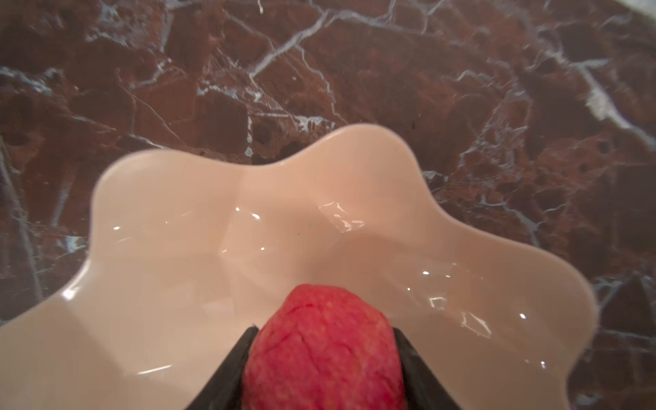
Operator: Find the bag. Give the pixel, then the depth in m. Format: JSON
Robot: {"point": null, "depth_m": null}
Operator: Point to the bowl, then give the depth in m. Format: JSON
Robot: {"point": [178, 199], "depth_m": 0.10}
